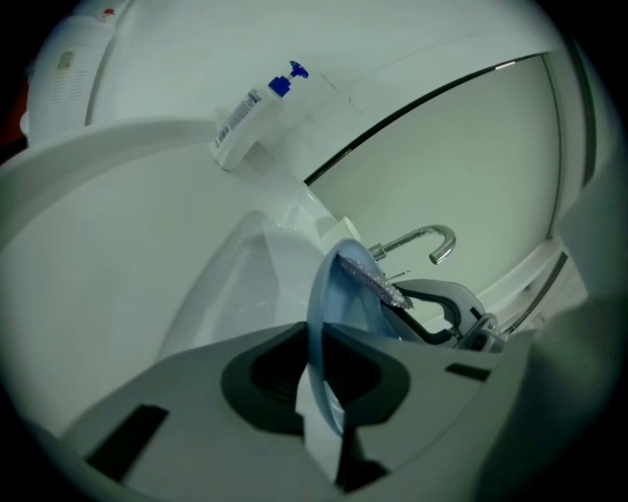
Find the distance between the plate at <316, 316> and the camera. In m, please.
0.100
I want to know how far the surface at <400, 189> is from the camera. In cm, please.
45.4
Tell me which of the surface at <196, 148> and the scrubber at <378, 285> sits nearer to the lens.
scrubber at <378, 285>
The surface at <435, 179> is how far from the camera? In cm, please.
41.6
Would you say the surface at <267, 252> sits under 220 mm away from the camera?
Nope.
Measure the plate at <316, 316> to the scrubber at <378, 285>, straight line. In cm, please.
8.1
